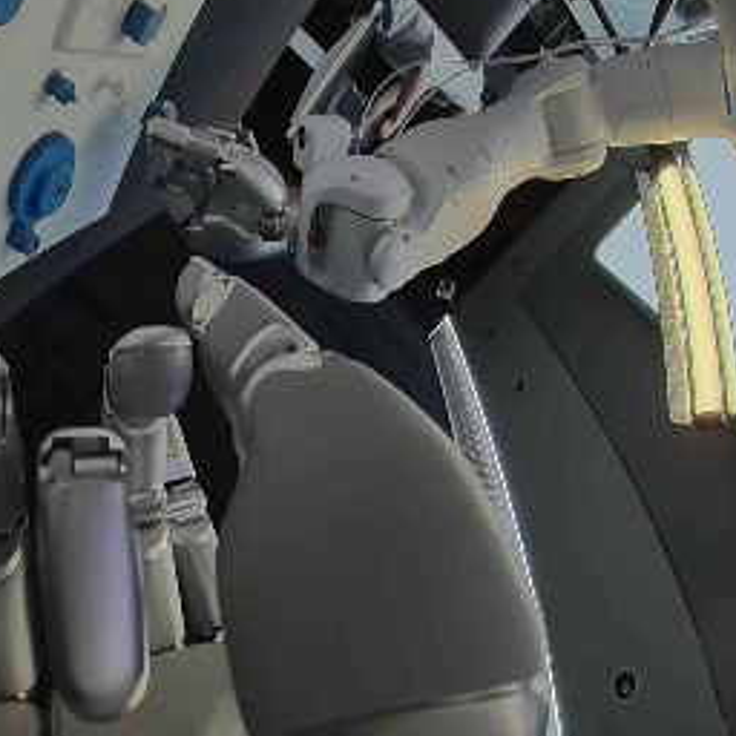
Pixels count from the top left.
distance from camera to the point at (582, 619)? About 1.27 m
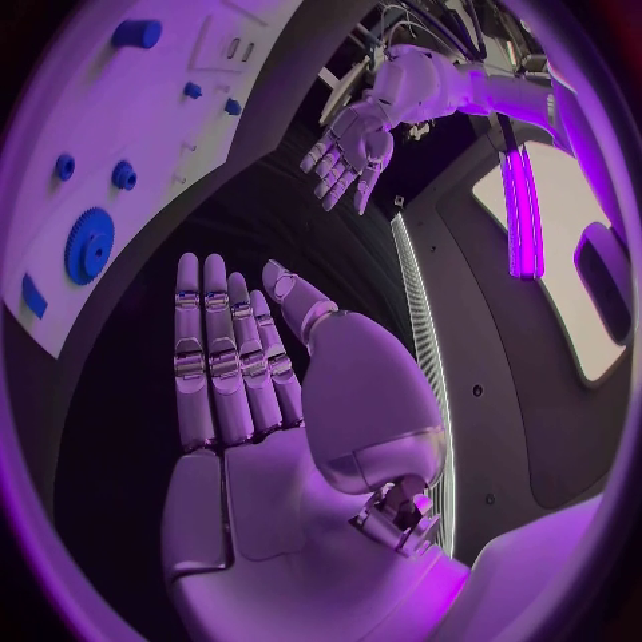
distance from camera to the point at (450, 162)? About 1.91 m
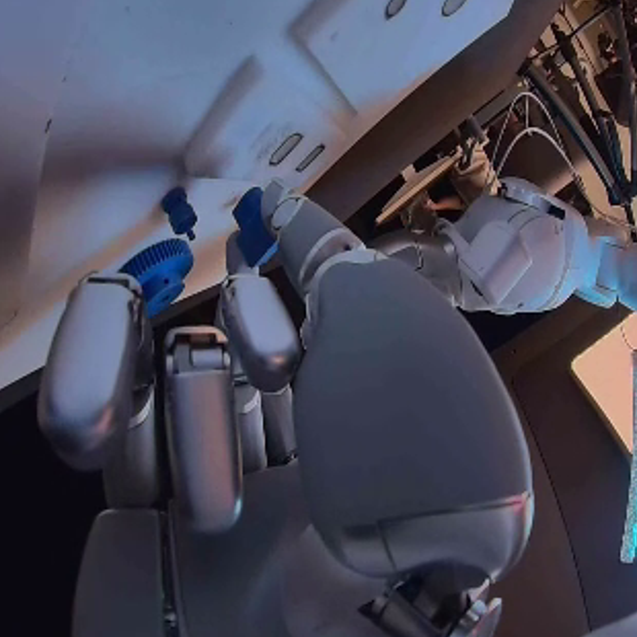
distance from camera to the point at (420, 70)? About 0.16 m
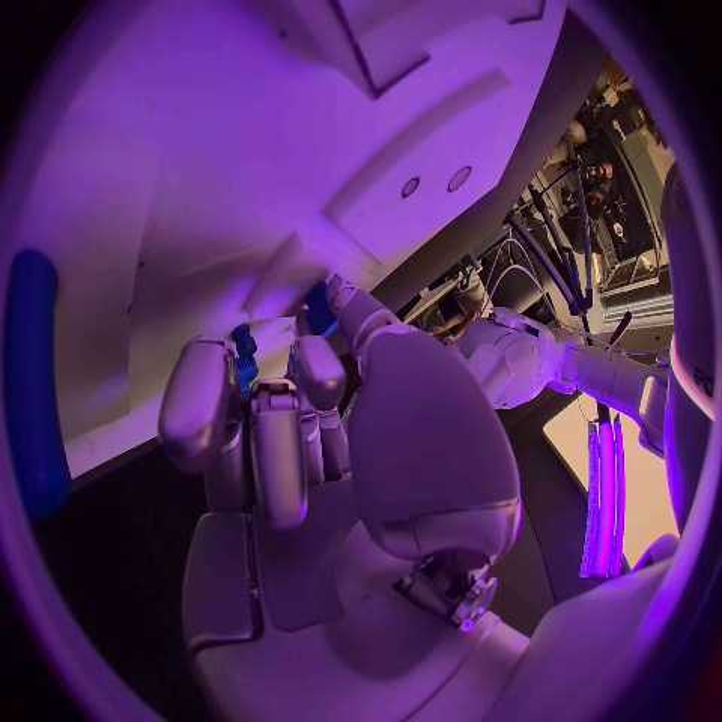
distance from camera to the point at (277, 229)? About 0.08 m
